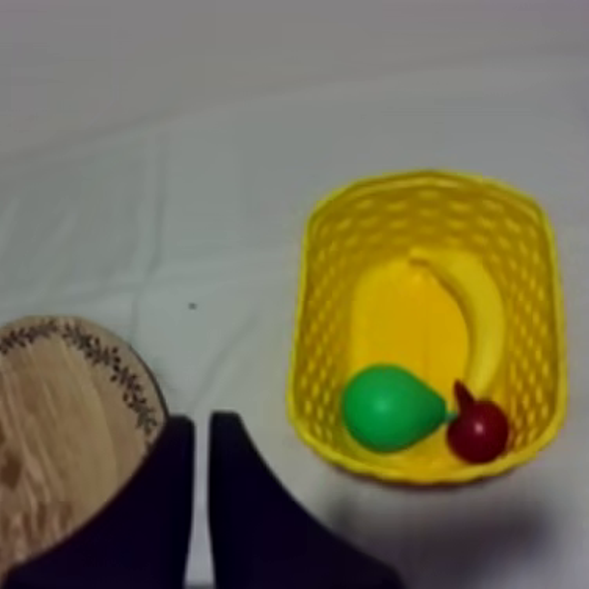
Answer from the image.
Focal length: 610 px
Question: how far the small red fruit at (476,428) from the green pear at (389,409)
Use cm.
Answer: About 6.5 centimetres

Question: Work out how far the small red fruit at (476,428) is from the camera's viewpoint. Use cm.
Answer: About 38.9 centimetres

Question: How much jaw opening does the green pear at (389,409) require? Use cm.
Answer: About 6.4 centimetres

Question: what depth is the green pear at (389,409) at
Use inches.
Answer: About 15.7 inches

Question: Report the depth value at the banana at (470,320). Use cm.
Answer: About 44.8 centimetres

